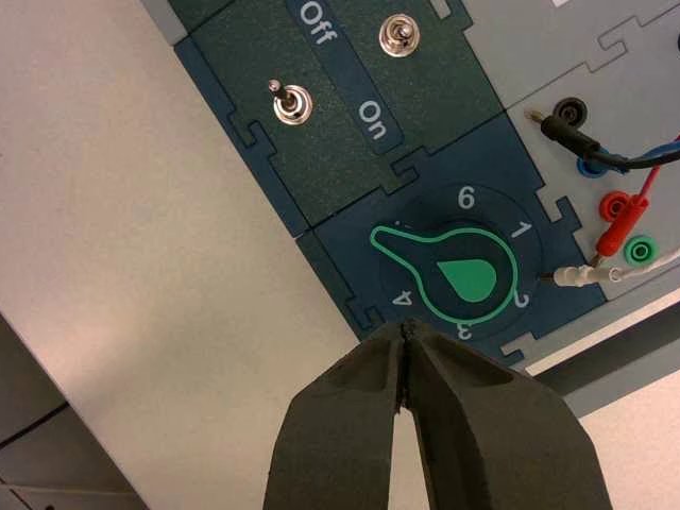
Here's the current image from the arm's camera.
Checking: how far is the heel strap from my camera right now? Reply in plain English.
I don't see the heel strap anywhere in the frame.

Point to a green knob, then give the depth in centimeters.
<455, 279>, 18.3 cm

